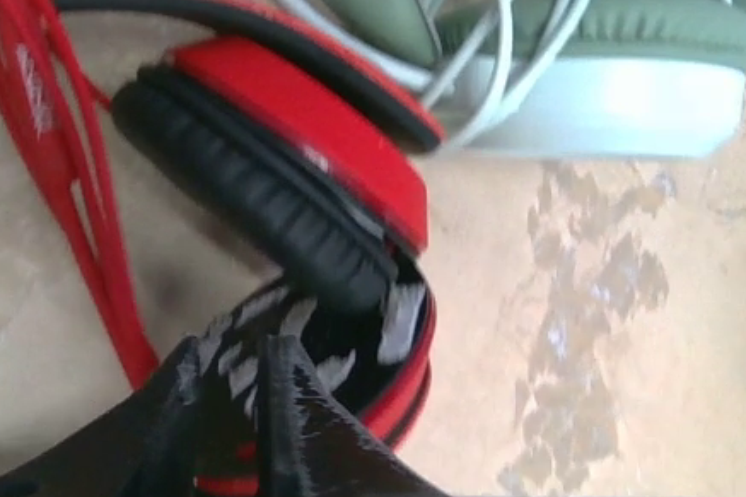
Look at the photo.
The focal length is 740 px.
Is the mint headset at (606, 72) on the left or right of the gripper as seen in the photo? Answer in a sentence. The answer is right.
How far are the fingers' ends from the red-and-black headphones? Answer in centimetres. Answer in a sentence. The fingertips are 5.0 centimetres from the red-and-black headphones.
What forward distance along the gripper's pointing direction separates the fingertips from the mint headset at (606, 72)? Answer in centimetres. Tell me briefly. Estimated 8.7 centimetres.
